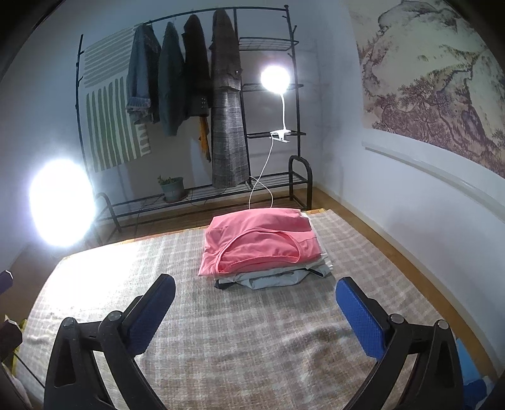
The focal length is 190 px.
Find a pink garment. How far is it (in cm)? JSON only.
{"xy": [249, 239], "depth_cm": 44.2}
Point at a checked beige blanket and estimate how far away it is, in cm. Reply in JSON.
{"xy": [240, 348], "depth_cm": 28.0}
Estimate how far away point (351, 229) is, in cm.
56.7
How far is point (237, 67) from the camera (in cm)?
68.0
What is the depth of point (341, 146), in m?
1.24
